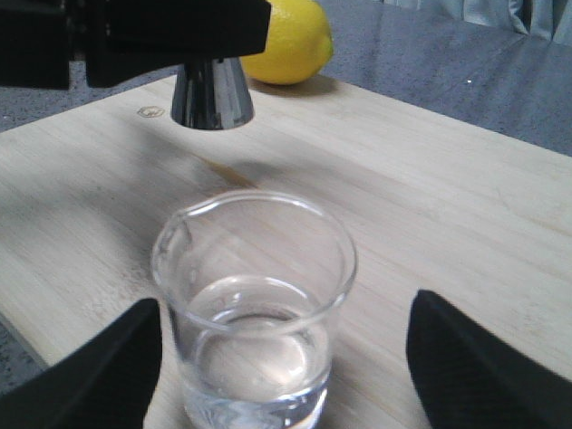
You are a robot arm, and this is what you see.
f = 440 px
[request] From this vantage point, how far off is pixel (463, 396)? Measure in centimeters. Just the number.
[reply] 8.7
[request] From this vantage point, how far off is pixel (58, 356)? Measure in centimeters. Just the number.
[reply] 15.5
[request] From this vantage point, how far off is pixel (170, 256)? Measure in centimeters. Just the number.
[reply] 11.4
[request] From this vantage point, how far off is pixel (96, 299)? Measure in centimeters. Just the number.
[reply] 17.4
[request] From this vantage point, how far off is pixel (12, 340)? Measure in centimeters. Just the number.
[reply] 18.0
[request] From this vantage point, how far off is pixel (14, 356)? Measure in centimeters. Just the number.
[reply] 17.1
